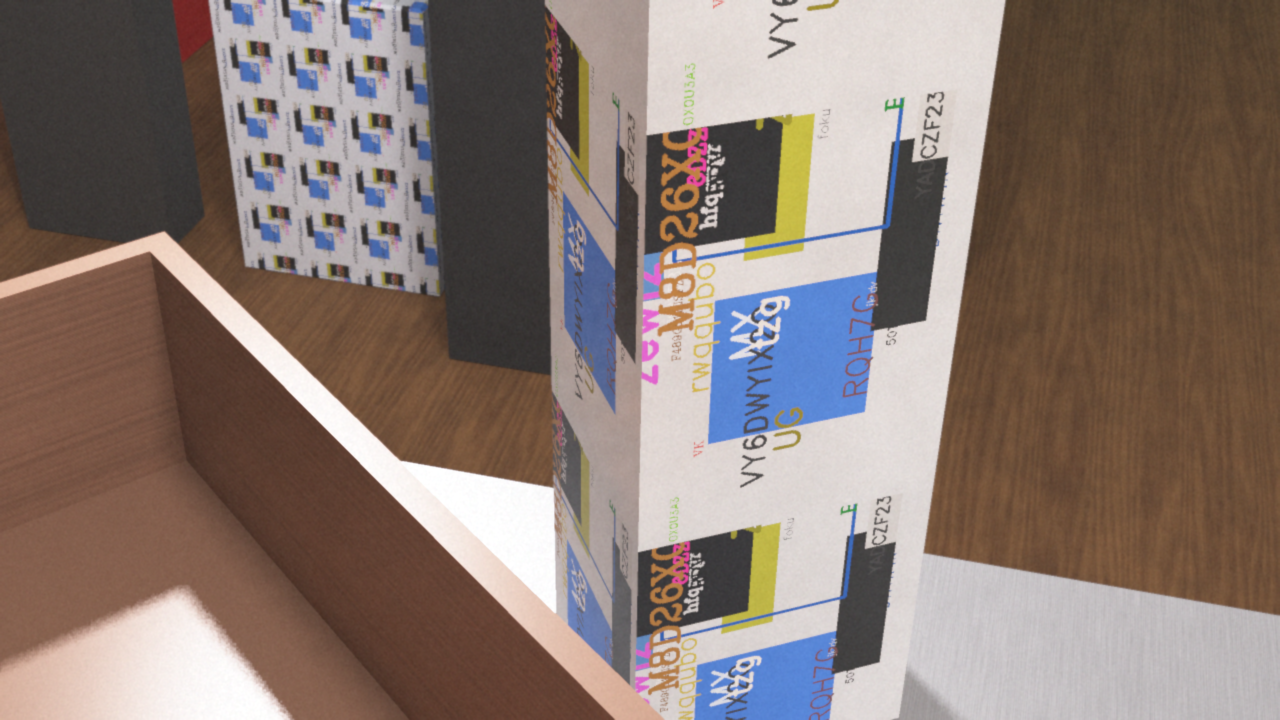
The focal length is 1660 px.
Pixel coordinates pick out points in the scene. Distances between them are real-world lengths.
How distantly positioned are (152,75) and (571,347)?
2031 millimetres

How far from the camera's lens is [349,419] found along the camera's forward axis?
0.390 meters

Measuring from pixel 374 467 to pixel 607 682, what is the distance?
0.085m

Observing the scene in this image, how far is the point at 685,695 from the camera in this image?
38.4 centimetres

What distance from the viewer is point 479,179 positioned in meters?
2.013

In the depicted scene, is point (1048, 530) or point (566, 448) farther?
point (1048, 530)

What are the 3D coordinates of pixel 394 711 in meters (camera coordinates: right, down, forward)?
(-0.061, 0.087, 0.411)

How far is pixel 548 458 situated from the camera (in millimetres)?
2012

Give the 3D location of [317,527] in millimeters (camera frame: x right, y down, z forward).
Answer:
(-81, 42, 416)

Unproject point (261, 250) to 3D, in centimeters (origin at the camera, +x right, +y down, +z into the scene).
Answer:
(-53.1, -15.4, 233.6)

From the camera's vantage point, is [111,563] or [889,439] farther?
[111,563]

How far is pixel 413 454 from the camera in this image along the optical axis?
201.4cm

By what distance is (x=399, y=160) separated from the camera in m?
2.195

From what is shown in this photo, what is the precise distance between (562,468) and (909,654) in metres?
0.107

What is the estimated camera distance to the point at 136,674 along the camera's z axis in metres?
0.420

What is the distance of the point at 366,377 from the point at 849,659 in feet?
5.891

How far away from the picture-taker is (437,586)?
0.364 meters

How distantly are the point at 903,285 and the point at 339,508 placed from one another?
0.148 meters

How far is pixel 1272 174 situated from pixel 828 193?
2.535 m

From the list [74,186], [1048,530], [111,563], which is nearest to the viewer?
[111,563]

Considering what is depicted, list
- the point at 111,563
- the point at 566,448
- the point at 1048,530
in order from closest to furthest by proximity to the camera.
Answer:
1. the point at 566,448
2. the point at 111,563
3. the point at 1048,530

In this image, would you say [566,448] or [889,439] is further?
[566,448]

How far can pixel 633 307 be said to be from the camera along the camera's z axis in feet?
1.065
